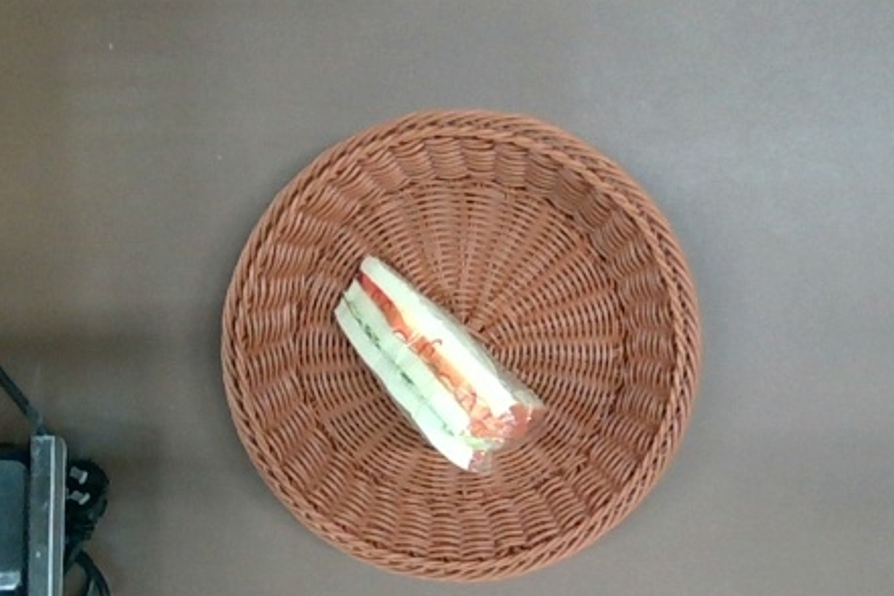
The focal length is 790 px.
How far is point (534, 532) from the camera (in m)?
0.521
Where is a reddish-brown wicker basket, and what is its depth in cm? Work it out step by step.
Position in the image: (519, 228)
Opposite edges: (224, 345), (698, 345)
Size in pixels = 698 − 224 = 474 px
Actual size ≈ 29.1 cm
Distance from the camera = focal length × actual size ÷ size in pixels = 790 × 29.1 ÷ 474 = 48.5 cm
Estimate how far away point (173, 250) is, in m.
0.525
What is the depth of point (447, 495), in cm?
54.2
